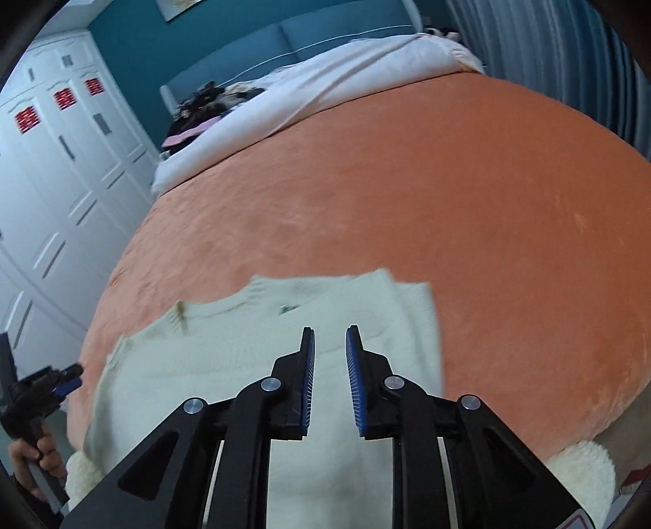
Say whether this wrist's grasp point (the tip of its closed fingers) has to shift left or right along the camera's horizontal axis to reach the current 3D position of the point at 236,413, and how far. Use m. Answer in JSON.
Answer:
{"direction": "left", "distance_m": 0.029}

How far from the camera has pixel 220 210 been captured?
0.541 meters

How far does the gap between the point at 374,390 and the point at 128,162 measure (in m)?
2.155

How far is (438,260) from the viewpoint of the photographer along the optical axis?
0.260m

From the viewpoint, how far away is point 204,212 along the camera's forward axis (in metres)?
0.580

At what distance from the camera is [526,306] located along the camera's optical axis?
0.187m

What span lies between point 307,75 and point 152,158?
164.8 cm

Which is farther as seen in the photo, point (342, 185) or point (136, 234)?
point (136, 234)

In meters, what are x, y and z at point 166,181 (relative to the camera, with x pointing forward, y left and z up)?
(0.902, 0.728, 0.403)

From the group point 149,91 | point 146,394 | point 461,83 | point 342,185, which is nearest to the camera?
point 146,394

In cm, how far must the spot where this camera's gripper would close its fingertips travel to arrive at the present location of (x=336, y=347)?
9.1

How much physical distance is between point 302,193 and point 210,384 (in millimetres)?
357

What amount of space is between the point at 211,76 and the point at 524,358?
6.787 feet

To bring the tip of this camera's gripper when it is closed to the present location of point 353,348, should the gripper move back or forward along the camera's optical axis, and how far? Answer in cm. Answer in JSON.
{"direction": "back", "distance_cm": 2.8}

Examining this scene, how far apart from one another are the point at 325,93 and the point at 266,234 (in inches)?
30.93

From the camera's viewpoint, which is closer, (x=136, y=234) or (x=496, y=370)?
(x=496, y=370)

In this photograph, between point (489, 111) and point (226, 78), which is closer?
point (489, 111)

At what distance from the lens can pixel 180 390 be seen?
23.7 centimetres

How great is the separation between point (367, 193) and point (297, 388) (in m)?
0.354

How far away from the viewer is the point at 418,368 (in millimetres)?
189

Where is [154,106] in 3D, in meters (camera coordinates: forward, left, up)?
(1.333, 1.426, 1.352)

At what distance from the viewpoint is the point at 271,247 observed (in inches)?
14.79

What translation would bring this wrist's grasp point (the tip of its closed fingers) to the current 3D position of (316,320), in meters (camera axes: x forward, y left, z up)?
(0.112, 0.012, -0.012)

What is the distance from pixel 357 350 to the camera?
0.327 feet

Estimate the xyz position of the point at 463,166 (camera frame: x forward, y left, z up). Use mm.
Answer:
(359, -234, 181)

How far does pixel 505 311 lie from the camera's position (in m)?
0.194

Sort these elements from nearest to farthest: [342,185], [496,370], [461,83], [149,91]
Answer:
[496,370]
[342,185]
[461,83]
[149,91]
